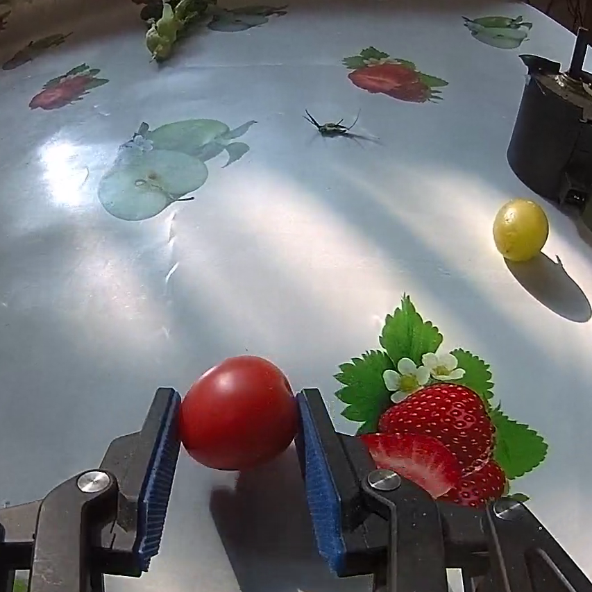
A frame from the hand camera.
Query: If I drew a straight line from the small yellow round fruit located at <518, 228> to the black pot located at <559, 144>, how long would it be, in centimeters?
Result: They're about 6.4 cm apart.
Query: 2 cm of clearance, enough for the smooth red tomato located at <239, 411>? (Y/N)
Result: N.
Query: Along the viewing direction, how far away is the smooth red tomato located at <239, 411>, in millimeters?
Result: 107 mm from the camera.
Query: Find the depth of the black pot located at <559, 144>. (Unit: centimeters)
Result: About 15.7 cm from the camera.
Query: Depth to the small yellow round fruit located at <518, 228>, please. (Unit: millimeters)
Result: Depth: 148 mm.
